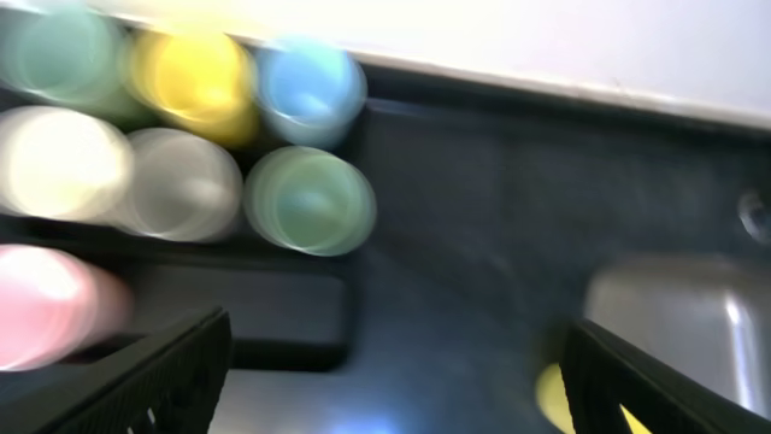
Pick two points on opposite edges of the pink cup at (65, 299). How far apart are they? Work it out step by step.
True span ≈ 6.8 cm
Opposite edges: (65, 253), (65, 356)
Apparent span = 356 − 253 = 103 px
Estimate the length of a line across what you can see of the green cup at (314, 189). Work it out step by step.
True span ≈ 7.5 cm
Opposite edges: (297, 249), (325, 151)
Apparent span = √((325 − 297)² + (249 − 151)²) = 102 px
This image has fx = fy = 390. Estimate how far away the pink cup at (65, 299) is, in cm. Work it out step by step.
Depth = focal length × true span ÷ apparent span = 390 × 6.8 ÷ 103 = 25.7 cm
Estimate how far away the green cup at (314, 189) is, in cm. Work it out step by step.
Depth = focal length × true span ÷ apparent span = 390 × 7.5 ÷ 102 = 28.7 cm
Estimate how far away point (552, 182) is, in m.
0.424
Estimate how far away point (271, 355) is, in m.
0.335
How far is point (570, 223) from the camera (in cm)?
41.8
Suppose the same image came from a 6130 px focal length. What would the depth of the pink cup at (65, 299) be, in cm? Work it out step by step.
Depth = focal length × true span ÷ apparent span = 6130 × 6.8 ÷ 103 = 404.7 cm
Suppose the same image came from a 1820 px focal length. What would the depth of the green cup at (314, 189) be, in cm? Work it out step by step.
Depth = focal length × true span ÷ apparent span = 1820 × 7.5 ÷ 102 = 133.8 cm
